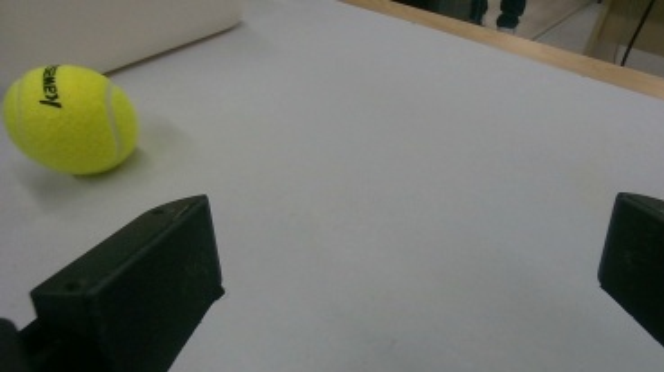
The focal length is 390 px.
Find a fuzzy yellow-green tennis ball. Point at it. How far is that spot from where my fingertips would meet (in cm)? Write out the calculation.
Where the fingertips would meet: at (411, 238), depth ≈ 11.2 cm
Fuzzy yellow-green tennis ball: at (71, 119), depth ≈ 22.0 cm
Ahead = object depth − fingertip depth = 22.0 − 11.2 = 10.8 cm
Right of the fingertips ≈ -18.5 cm
Down from the fingertips ≈ -6.1 cm
Total distance = √(ahead² + right² + down²) = √(10.8² + (-18.5)² + (-6.1)²) = 22.3 cm
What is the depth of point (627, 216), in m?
0.083
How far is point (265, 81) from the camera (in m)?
0.356
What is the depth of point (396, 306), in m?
0.194
